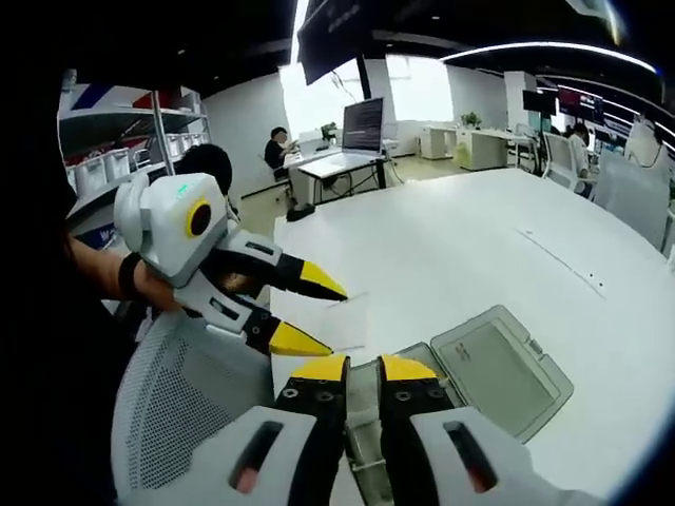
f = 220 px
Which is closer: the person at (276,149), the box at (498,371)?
the box
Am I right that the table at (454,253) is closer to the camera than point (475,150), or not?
yep
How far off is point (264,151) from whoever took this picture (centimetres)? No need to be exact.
387 cm
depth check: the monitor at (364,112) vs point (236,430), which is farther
the monitor at (364,112)
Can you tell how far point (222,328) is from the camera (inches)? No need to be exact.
5 in
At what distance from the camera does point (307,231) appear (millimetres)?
612 mm
